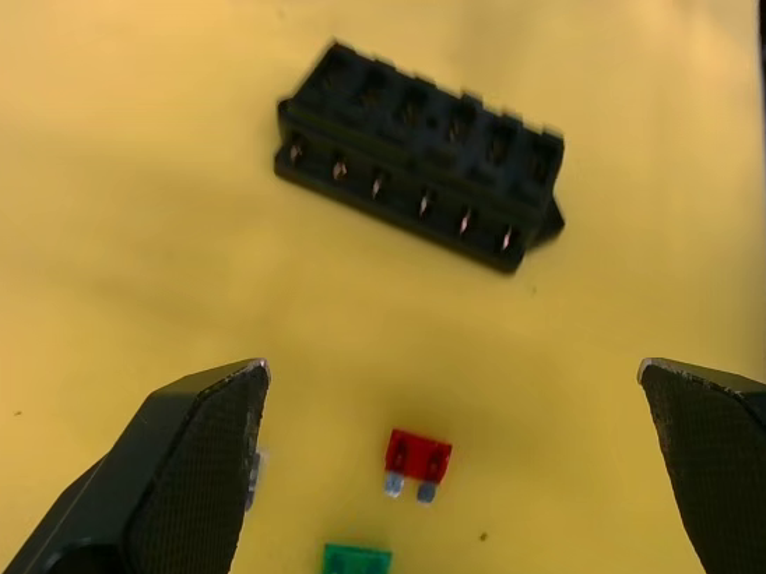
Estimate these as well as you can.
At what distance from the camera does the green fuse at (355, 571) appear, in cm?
14.0
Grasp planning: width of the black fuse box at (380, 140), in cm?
4.5
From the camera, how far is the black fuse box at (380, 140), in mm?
170
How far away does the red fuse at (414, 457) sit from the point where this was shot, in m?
0.153
